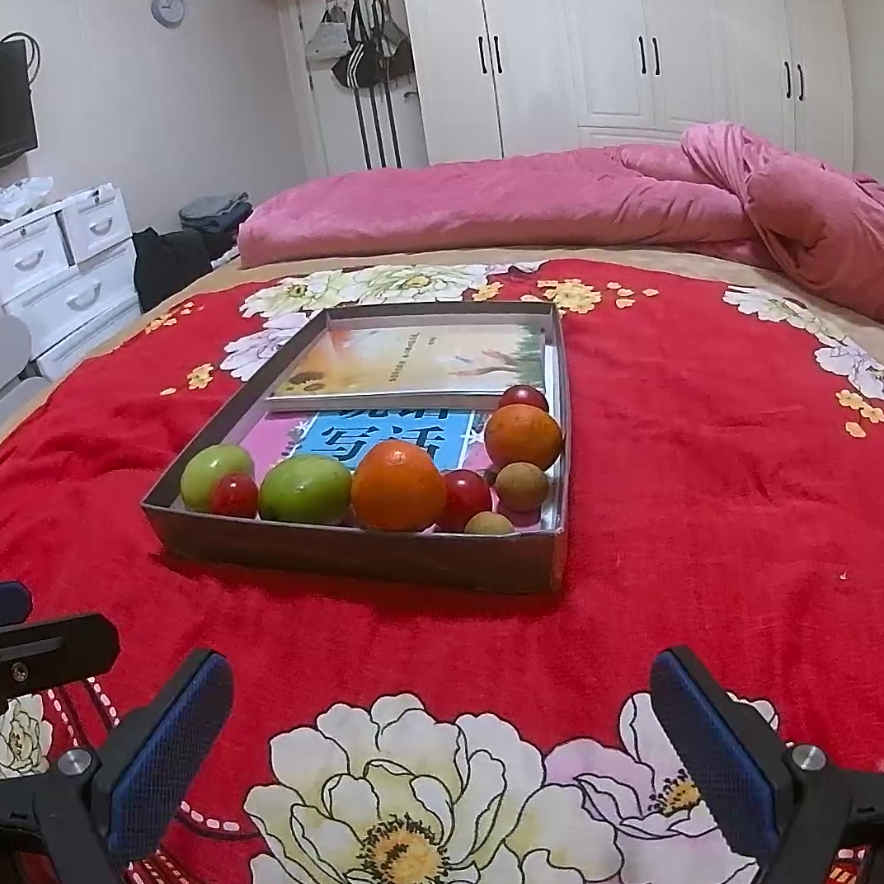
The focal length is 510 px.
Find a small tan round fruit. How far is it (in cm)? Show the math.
Pixel: (521, 483)
Edge pixels: (521, 462), (521, 512)
Span in pixels = 512 - 462 = 50 px
Actual span ≈ 2.5 cm
Depth = focal length · actual span / span in pixels = 510 · 2.5 / 50 = 25.5 cm
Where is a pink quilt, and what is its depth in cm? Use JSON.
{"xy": [649, 197], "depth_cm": 65.2}
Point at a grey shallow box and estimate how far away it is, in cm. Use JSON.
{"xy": [525, 561], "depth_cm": 21.2}
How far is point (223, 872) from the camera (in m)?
0.142
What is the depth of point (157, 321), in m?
0.622
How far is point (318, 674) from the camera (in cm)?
20.2
